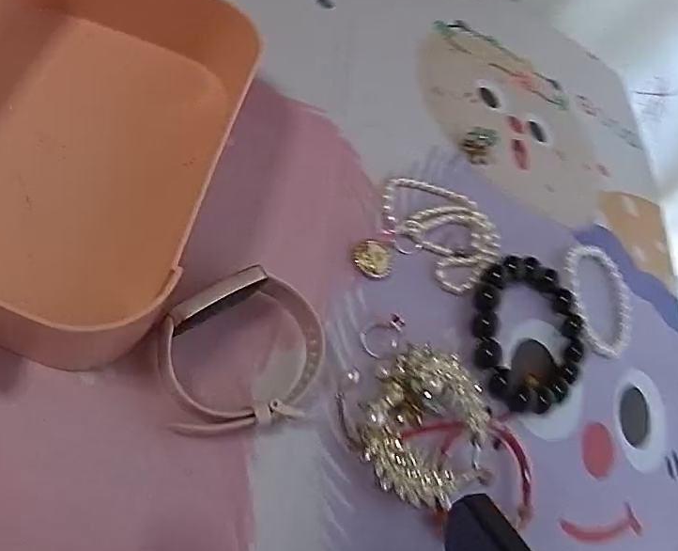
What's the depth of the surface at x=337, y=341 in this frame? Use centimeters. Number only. 26.0
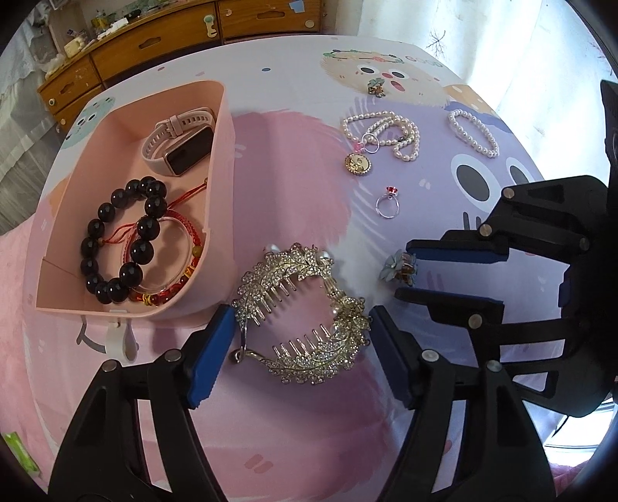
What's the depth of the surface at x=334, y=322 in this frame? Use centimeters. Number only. 12.0
